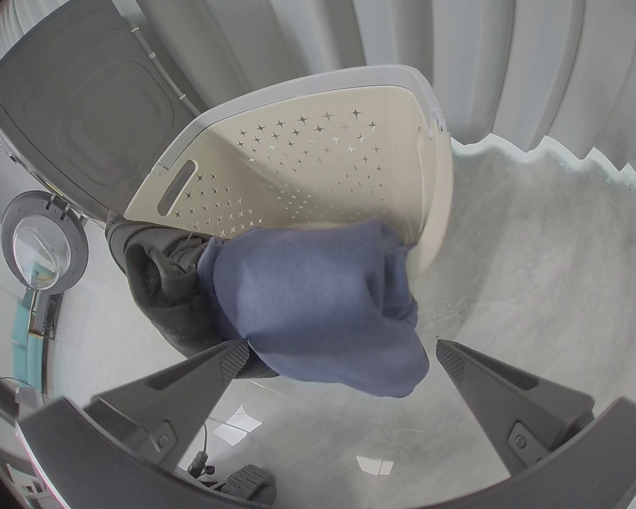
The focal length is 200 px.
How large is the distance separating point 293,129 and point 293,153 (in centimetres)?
5.1

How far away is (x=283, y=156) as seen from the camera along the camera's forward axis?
1.132ft

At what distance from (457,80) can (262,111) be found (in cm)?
49.5

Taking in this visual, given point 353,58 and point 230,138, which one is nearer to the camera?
point 230,138

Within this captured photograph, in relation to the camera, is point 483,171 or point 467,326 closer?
point 467,326

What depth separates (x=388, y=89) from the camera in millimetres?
182

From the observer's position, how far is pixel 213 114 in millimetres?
286

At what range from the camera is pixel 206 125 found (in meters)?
0.30

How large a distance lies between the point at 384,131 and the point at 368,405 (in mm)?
472

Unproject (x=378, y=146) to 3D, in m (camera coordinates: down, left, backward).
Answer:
(-0.158, -0.087, -0.265)

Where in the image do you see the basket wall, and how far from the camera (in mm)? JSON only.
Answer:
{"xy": [298, 150], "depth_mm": 323}

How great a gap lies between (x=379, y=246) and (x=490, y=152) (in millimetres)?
715

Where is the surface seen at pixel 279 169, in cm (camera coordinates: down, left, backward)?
(-16.7, 7.9, -38.1)

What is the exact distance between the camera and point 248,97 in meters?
0.25

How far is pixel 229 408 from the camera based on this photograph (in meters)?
0.42

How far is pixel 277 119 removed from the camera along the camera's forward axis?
0.28 m

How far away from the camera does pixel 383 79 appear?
176mm

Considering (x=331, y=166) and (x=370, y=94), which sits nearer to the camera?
(x=370, y=94)

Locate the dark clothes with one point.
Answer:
[158,283]

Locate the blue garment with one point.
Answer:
(315, 293)
